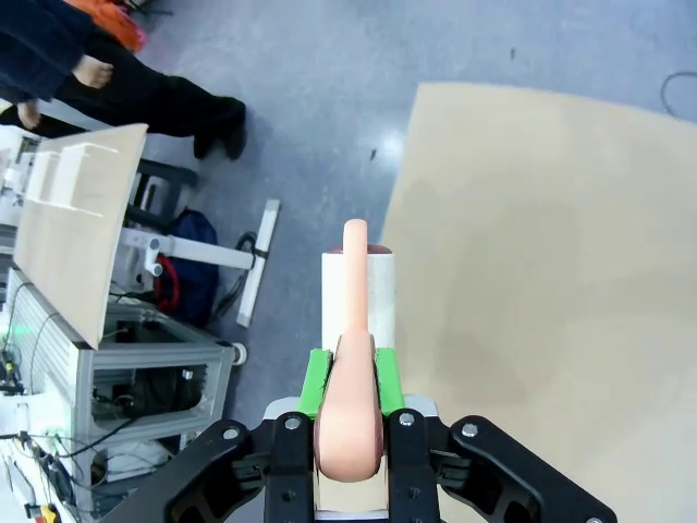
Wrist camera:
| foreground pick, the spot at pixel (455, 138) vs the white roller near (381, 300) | the white roller near (381, 300) |
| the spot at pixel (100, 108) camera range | 4 feet |
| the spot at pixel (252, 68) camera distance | 6 feet |
